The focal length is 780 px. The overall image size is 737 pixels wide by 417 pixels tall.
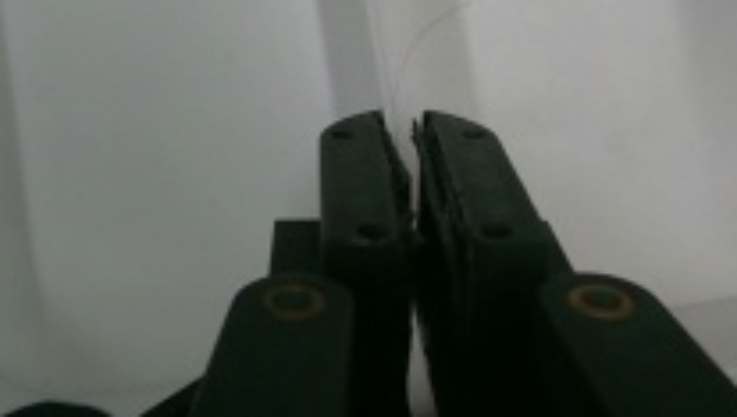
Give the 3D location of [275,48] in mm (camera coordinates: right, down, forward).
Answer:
(-16, -28, 133)

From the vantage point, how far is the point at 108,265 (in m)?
0.14

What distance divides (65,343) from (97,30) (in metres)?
0.06

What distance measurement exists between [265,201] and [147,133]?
0.99 inches

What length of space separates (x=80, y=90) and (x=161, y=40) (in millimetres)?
19

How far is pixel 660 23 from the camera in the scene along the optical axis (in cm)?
13.0

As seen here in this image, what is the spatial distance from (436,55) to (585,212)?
0.04m

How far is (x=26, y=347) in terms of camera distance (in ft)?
0.48

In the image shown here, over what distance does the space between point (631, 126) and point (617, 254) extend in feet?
0.07

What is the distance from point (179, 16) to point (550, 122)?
0.07m

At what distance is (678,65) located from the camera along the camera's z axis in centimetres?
13.0

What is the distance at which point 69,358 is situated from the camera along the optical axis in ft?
0.48

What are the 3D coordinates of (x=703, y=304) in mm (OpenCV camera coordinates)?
(55, 15, 132)

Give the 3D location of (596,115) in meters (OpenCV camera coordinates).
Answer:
(0.038, -0.016, 0.132)

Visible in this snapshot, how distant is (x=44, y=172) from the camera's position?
0.14 metres

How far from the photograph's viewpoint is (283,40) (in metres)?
0.13

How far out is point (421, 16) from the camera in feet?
0.43

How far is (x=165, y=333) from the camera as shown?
0.14 metres
